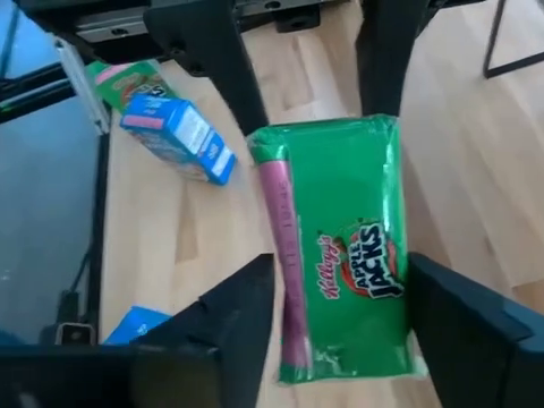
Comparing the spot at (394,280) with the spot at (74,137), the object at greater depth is the spot at (74,137).
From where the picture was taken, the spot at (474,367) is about 0.064 m away.
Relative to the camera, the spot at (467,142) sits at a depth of 0.394 m.
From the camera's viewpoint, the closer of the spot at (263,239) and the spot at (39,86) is the spot at (263,239).
